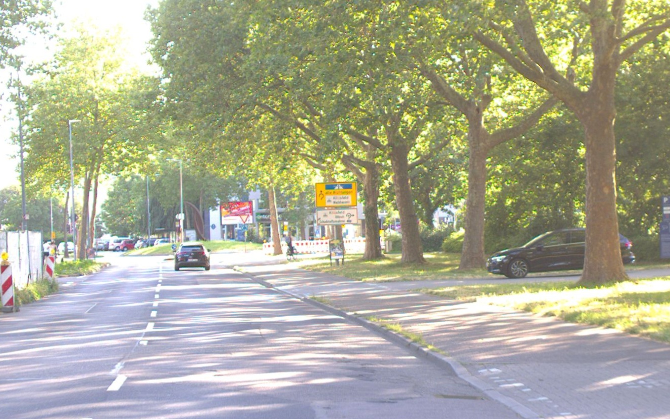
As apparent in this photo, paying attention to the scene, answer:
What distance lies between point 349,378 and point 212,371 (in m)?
2.00

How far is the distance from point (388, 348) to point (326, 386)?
774cm

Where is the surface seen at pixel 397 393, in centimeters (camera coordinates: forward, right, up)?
(1828, 66, -193)

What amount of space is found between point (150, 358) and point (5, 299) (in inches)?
886

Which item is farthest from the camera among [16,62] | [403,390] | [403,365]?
[16,62]

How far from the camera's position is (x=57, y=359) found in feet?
80.0

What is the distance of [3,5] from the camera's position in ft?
183

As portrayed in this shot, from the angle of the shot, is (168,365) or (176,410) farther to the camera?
(168,365)

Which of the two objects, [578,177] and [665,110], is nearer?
[665,110]

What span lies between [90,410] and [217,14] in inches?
2107

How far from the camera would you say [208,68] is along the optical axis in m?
70.6

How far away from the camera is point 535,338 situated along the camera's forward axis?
26257mm

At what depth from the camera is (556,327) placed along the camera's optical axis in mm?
28781

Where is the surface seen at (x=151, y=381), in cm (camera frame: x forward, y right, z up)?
(1966, -209, -195)

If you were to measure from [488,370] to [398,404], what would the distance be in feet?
13.6

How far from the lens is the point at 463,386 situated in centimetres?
1994

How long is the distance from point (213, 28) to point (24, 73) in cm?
1470

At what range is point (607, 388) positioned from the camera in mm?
18159

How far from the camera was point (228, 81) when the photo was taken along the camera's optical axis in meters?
72.0

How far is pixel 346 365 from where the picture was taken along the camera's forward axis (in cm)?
2268

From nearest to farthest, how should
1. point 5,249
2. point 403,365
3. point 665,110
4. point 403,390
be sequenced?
point 403,390
point 403,365
point 5,249
point 665,110

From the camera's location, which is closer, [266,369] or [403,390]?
[403,390]

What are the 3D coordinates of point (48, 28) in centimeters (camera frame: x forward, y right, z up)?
(5760, -953, 597)
